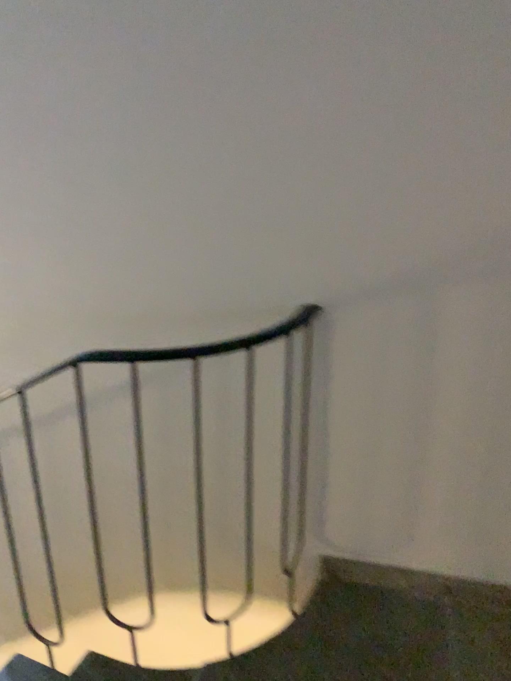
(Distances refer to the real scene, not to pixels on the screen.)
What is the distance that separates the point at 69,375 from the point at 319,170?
3.22 feet

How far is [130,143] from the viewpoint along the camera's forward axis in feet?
4.97

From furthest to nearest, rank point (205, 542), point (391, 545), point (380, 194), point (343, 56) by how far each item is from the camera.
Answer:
point (205, 542)
point (391, 545)
point (380, 194)
point (343, 56)

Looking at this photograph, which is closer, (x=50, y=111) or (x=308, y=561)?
(x=50, y=111)

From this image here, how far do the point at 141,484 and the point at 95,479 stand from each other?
637 mm

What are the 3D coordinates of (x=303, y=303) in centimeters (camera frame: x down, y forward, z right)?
(-8, 156, 14)

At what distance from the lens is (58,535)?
2068mm

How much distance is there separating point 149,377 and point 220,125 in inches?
30.8

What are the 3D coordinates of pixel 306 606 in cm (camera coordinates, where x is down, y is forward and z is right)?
(85, 175, 16)

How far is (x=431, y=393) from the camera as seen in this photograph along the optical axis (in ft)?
5.11

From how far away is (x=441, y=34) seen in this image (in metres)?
1.25

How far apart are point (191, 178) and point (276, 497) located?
3.32 ft

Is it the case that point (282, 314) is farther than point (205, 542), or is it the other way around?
point (205, 542)

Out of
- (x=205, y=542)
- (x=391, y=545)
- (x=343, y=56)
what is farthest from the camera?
(x=205, y=542)

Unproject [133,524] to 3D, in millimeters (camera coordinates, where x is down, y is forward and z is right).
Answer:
(688, 2035, -437)

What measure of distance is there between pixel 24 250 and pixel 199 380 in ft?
2.17

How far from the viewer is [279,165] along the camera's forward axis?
1440mm

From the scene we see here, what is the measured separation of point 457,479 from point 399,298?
0.57m

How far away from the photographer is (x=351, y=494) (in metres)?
1.73

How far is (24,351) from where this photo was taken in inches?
72.1

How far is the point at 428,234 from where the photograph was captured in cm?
141

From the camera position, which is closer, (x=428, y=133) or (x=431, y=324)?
(x=428, y=133)

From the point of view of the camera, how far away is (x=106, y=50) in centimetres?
144
